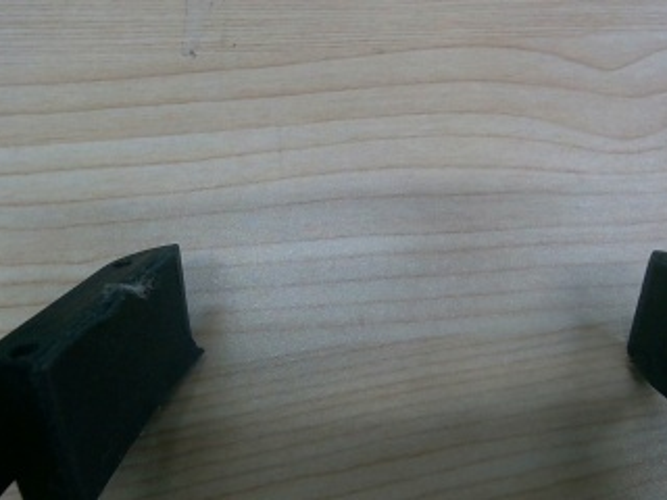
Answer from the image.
The distance between the camera and the spot at pixel (645, 453) comes out to 8 cm.
In camera coordinates, the spot at pixel (632, 209) has a depth of 11 cm.
The spot at pixel (236, 36) lies at roughly 14 cm from the camera.
